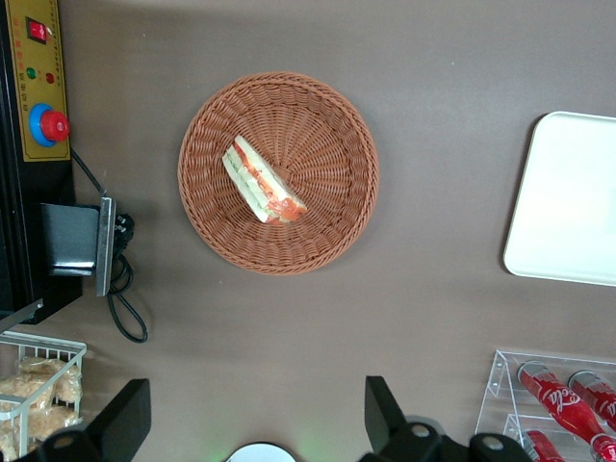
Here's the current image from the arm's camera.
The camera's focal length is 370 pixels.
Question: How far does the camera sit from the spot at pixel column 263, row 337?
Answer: 663mm

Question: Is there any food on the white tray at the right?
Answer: No, none visible.

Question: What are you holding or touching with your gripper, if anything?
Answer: I'm not holding or touching anything.

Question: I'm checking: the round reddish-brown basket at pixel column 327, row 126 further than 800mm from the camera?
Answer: no

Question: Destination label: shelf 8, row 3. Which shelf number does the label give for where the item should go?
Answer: The label says it should go on shelf 8.

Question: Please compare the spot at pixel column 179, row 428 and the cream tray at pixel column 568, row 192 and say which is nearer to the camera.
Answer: the cream tray at pixel column 568, row 192

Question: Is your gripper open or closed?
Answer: It is open.

